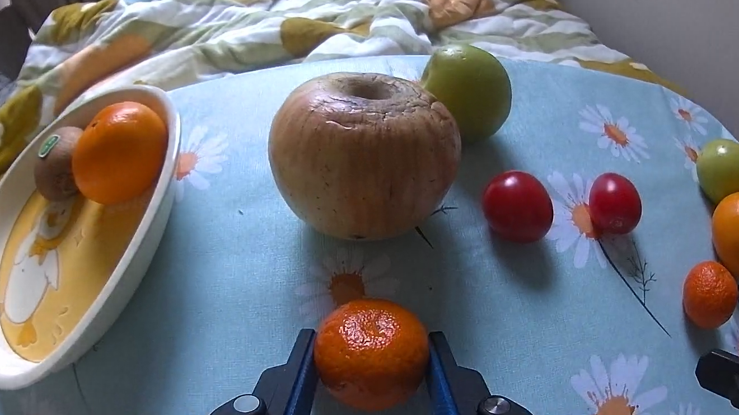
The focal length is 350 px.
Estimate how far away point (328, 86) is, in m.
0.113
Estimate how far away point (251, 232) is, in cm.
15.4
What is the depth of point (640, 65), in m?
0.406
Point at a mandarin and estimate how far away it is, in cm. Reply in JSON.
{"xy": [370, 352], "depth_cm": 9.7}
